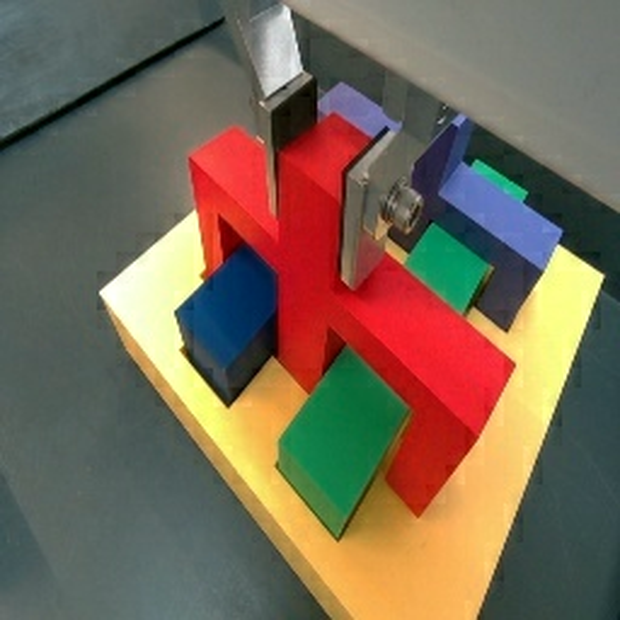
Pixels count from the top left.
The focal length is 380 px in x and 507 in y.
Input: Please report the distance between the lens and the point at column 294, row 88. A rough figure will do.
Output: 12 centimeters
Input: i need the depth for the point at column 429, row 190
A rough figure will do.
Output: 22 centimeters
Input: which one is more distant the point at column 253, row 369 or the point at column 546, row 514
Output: the point at column 546, row 514
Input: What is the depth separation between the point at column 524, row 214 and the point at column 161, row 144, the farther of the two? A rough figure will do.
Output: 16 centimeters
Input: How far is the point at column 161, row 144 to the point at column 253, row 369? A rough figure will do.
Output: 25 centimeters
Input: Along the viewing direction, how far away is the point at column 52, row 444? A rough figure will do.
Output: 24 centimeters
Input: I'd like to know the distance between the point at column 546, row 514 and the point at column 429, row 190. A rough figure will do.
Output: 17 centimeters
